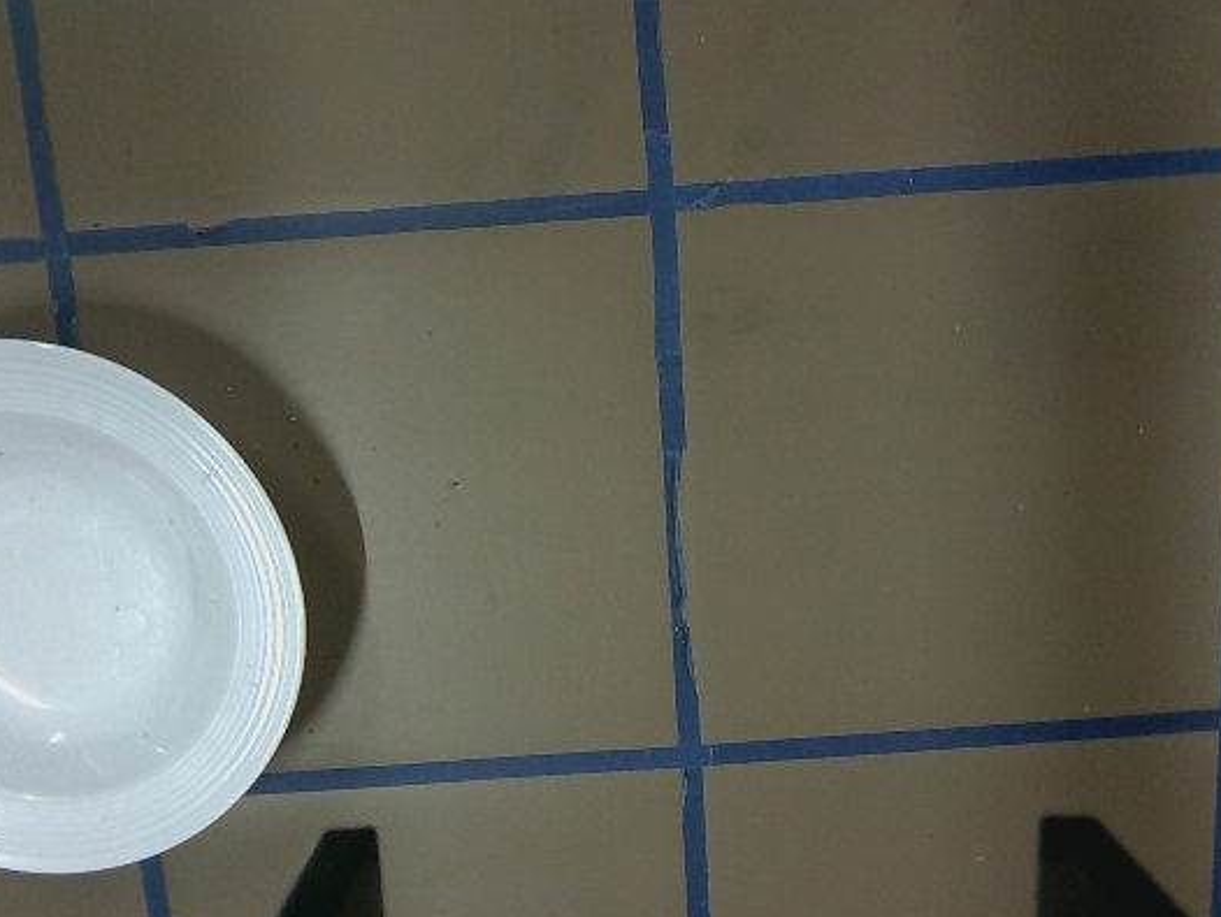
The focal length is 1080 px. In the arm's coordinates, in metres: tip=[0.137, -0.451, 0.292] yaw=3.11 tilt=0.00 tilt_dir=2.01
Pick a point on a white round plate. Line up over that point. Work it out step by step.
White round plate: pixel (89, 597)
Where the gripper would land: (651, 512)
Offset right in the picture ≈ -0.238 m
Offset up in the picture ≈ -0.029 m
Picture right, in the arm's axes = (cos(yaw), sin(yaw)) = (cos(3.11), sin(3.11)) = (-1.000, 0.032)
Picture up, in the arm's axes = (-sin(yaw), cos(yaw)) = (-0.032, -1.000)
Move = offset right · picture right + offset up · picture up = -0.238 · (-1.000, 0.032) + (-0.029) · (-0.032, -1.000) = (0.239, 0.021) m
Goal = tip + move = (0.137, -0.451) + (0.239, 0.021) = (0.376, -0.430) m
Length of the move = √(0.239² + 0.021²) = 0.240 m
Lined up already (within 0.02 m)? 0.240 ≥ 0.02, so no
